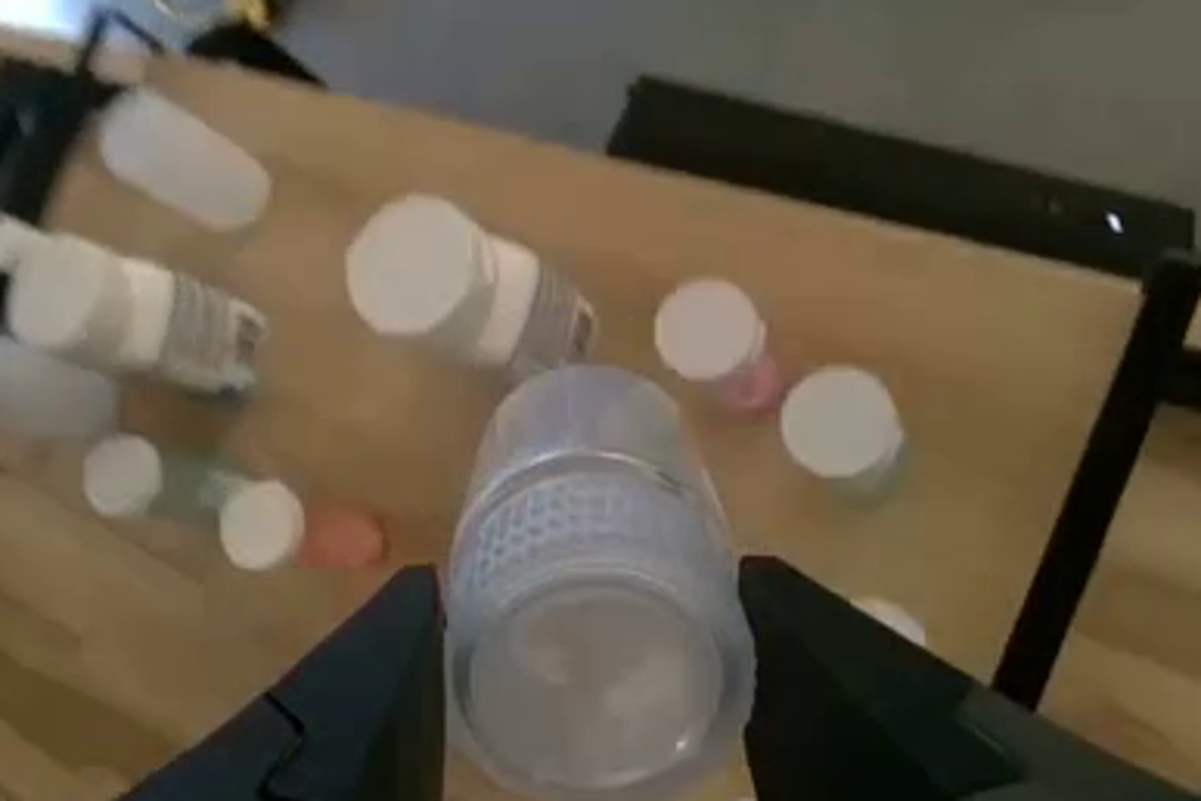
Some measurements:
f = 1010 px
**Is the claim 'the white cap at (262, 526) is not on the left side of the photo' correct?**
No

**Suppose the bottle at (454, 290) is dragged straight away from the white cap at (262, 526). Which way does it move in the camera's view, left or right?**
Right

